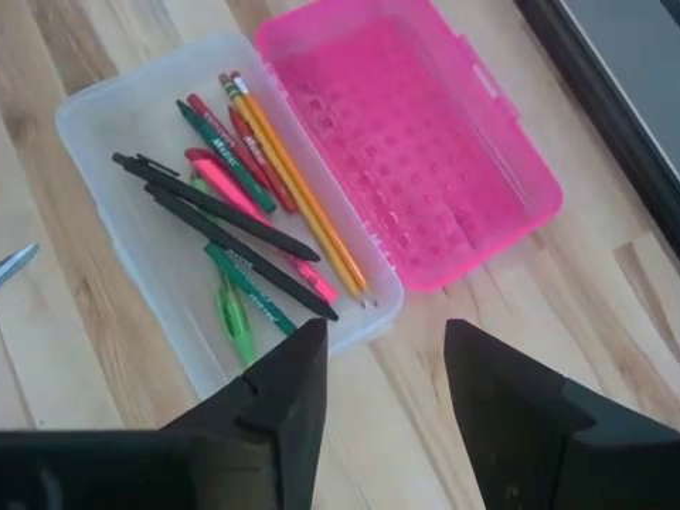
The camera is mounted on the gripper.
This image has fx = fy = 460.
Prompt: how far apart point x=179, y=323 and point x=58, y=214
(Unit: inches) Tell me briefly.
Response: My estimate is 4.2 inches.

Prompt: How far does the camera sit from point x=609, y=207? (Unit: inches) Tell me briefly.
Response: 13.8 inches or so.

Prompt: Is point x=329, y=420 at less than 7.5 inches from the camera? Return a boolean.
Response: False

Prompt: Depth of point x=480, y=271 from the viewer? (Unit: inches) Tell me briefly.
Response: About 12.8 inches from the camera.

Prompt: Point x=251, y=353 is how far from the camera? (Unit: inches) Tell me briefly.
Response: Looks like 11.2 inches.

Prompt: Give me the depth of point x=179, y=323. (Unit: inches) Tell me briefly.
Response: I'd estimate 11.3 inches.

Prompt: distance from camera to point x=58, y=214? (Unit: inches) Tell me briefly.
Response: It's roughly 11.8 inches from the lens.

Prompt: Guess how far point x=466, y=302 is from the lens. (Unit: inches) Tell me briefly.
Response: It's roughly 12.5 inches from the lens.

